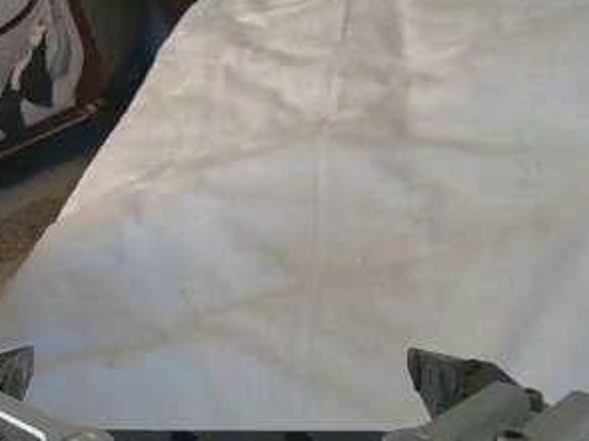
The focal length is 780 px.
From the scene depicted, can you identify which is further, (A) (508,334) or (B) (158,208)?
(B) (158,208)

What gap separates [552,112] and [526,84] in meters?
0.065

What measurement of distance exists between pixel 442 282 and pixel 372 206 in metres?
0.134

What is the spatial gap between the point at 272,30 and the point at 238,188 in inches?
22.90

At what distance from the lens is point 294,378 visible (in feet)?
1.751

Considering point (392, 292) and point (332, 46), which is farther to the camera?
point (332, 46)

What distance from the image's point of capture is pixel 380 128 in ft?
2.539

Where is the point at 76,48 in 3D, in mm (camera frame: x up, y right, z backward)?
(708, -897, -3117)

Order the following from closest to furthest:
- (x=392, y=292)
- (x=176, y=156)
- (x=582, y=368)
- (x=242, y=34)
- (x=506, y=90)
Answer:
(x=582, y=368) < (x=392, y=292) < (x=506, y=90) < (x=176, y=156) < (x=242, y=34)

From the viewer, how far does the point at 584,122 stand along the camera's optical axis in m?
0.637

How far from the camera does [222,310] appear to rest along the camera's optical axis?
25.13 inches

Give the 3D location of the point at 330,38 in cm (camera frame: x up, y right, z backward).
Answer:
(25.4, 4.8, -109.9)

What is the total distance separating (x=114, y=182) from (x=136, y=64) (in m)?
2.625

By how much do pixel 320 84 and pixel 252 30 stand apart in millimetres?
456

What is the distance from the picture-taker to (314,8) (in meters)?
1.275

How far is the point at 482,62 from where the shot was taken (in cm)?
79.9

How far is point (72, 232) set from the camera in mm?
894

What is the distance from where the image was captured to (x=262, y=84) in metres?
1.063

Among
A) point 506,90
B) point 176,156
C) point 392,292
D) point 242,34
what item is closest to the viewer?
point 392,292

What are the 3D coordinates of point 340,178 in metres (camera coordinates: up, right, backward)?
(0.038, 0.040, -0.725)

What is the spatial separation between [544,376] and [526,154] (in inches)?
9.27

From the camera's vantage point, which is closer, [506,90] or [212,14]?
[506,90]

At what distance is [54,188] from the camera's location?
3325 mm
